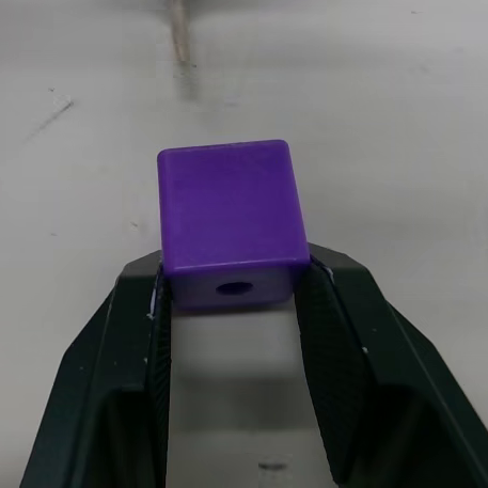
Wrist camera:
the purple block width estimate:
28 millimetres.
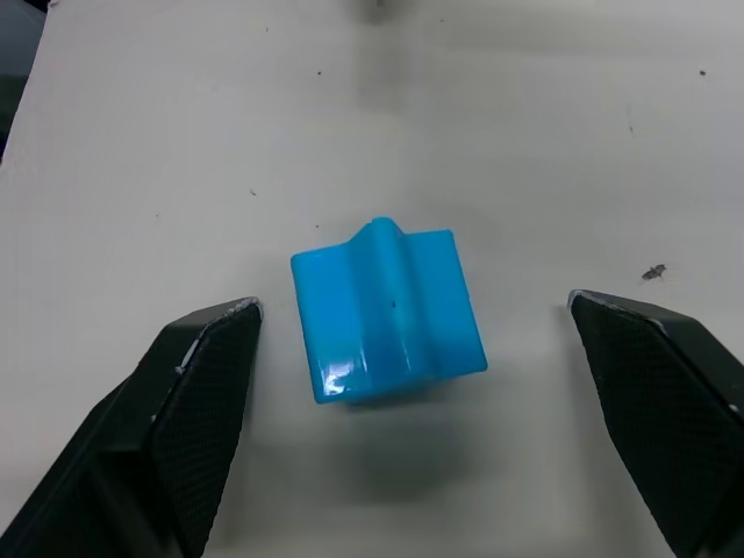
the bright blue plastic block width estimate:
32 millimetres.
